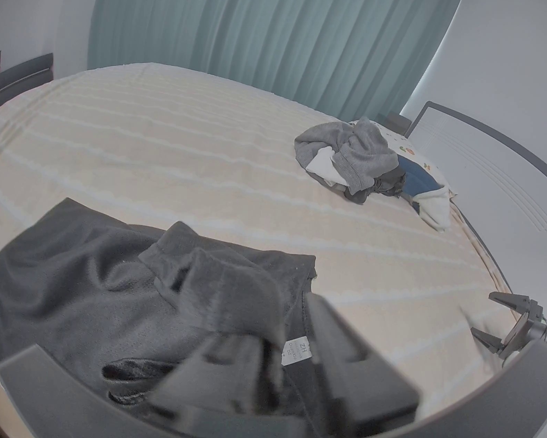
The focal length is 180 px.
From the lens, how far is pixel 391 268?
0.245m

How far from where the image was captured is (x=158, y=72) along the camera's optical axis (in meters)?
0.680

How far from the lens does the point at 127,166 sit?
0.701 ft

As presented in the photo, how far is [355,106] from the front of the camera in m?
1.273

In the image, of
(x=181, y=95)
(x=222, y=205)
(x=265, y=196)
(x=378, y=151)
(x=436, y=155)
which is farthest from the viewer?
(x=436, y=155)

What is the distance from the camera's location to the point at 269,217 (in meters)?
0.239

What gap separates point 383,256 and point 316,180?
0.629ft

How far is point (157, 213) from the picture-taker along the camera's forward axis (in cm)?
18.6

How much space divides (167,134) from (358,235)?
1.292ft

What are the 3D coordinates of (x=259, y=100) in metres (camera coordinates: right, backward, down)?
(-0.071, -0.717, -0.536)

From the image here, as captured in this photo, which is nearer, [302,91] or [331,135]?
[331,135]

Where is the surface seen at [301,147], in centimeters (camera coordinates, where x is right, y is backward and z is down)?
(6.5, -40.3, -17.0)

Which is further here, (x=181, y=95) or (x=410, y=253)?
(x=181, y=95)

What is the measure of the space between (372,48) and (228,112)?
1.379 meters

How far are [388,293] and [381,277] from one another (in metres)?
0.025

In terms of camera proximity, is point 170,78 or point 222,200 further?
point 170,78

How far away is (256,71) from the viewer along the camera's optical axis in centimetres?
115.1

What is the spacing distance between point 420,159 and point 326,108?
961 mm

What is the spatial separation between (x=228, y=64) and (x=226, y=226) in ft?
5.169

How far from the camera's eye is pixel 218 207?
8.75 inches

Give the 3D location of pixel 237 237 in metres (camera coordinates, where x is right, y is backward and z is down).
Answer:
(-0.041, -0.201, 0.021)

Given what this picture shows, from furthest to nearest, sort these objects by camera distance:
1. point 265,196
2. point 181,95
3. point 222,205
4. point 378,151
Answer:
point 181,95 → point 378,151 → point 265,196 → point 222,205

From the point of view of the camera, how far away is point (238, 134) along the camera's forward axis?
14.99 inches
